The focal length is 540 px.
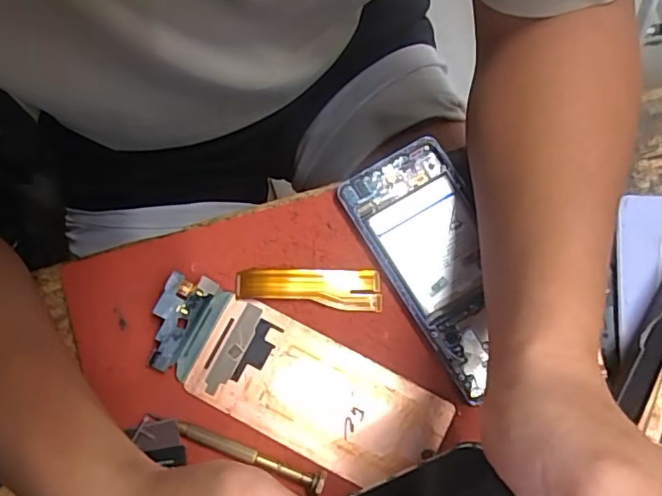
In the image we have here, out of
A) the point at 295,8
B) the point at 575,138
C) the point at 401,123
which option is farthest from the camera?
the point at 401,123

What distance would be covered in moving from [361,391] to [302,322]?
5.5 centimetres

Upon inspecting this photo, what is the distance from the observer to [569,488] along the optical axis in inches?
6.47

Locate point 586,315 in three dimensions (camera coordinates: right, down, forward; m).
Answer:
(0.108, 0.029, 0.236)

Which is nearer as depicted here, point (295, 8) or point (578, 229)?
point (578, 229)

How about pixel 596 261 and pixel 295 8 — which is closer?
pixel 596 261

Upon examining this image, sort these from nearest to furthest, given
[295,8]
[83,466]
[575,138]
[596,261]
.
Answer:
[83,466], [596,261], [575,138], [295,8]

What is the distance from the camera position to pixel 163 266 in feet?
1.096

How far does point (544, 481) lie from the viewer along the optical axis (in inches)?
6.76

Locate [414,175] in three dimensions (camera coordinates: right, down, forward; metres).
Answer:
(0.053, -0.047, 0.357)

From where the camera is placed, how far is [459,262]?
340 mm

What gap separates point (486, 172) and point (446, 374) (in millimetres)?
122

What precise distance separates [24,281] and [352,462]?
224 mm

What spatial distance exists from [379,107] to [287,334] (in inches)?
9.87

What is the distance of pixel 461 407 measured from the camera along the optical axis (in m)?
0.328

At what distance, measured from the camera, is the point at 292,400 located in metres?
0.321

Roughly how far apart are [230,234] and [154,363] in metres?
0.094

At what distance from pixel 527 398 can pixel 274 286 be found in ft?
0.583

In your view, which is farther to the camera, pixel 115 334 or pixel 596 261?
pixel 115 334

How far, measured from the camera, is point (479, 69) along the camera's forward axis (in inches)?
14.29

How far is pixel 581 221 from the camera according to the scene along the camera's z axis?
26.2 centimetres

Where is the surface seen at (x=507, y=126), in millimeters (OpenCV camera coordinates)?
(95, -65, 302)

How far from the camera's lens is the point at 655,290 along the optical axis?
0.340 meters
